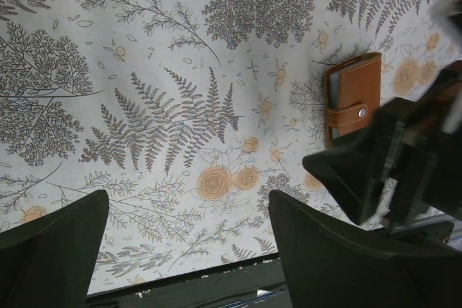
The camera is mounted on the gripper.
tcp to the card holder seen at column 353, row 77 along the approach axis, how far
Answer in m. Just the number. 0.164
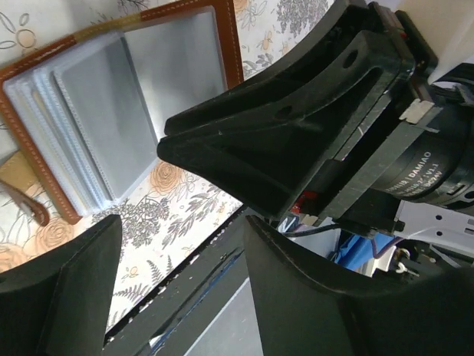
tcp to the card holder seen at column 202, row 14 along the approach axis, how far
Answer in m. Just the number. 0.111
